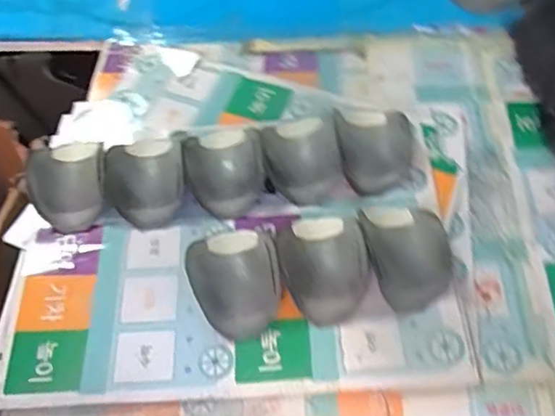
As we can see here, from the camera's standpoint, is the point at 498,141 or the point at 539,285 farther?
the point at 498,141

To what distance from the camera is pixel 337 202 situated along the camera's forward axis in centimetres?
77.7

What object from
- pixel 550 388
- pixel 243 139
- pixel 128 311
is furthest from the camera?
pixel 243 139

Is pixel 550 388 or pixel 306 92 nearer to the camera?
pixel 550 388

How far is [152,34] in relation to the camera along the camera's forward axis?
3.188 ft

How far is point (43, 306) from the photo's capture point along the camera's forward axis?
2.326ft

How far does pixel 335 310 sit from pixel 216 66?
0.450m

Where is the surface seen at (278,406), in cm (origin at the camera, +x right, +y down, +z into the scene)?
(0.1, 21.9, 64.4)

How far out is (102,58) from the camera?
976mm

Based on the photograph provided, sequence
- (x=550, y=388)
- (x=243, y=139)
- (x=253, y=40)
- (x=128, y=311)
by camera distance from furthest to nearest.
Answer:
(x=253, y=40)
(x=243, y=139)
(x=128, y=311)
(x=550, y=388)

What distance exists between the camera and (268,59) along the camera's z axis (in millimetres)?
943

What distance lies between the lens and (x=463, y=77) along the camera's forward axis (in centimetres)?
90.1

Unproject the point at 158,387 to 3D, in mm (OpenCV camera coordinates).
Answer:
(-133, 201, 654)

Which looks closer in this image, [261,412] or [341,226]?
[261,412]

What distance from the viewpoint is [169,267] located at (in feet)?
2.415

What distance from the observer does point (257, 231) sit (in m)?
0.748

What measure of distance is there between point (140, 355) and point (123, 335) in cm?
3.4

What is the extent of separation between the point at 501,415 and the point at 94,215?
21.57 inches

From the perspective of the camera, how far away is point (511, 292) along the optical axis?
70.3 cm

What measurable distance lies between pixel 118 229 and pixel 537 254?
0.535 metres

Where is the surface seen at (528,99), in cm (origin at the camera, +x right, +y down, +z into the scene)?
(37.7, -16.3, 87.1)

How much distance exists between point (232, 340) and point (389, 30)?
0.614m

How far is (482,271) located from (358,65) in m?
0.381
